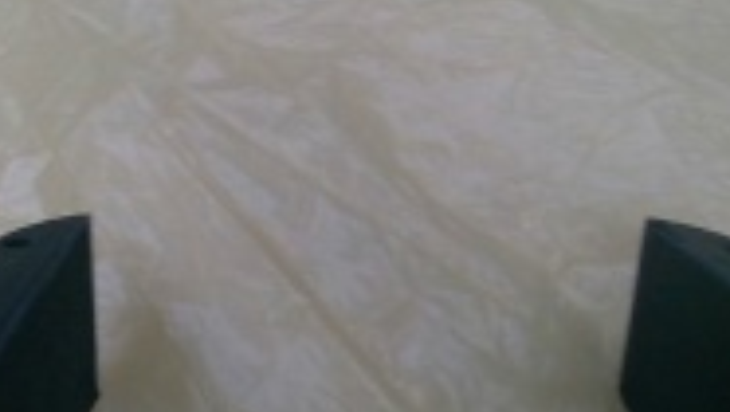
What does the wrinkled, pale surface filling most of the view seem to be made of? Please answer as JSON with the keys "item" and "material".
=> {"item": "wrinkled pale surface", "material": "thin, creased sheet material, possibly plastic or fabric"}
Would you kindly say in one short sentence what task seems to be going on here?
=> The specific task isn't clear, but the open gripper is facing a wrinkled, pale surface with nothing held between its fingers.
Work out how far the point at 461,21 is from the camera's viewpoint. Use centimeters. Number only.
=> 14.3
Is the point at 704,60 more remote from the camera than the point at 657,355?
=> Yes.
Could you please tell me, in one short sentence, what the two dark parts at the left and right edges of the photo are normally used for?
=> They are normally used for gripping and holding objects.
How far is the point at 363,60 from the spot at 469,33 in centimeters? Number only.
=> 1.8
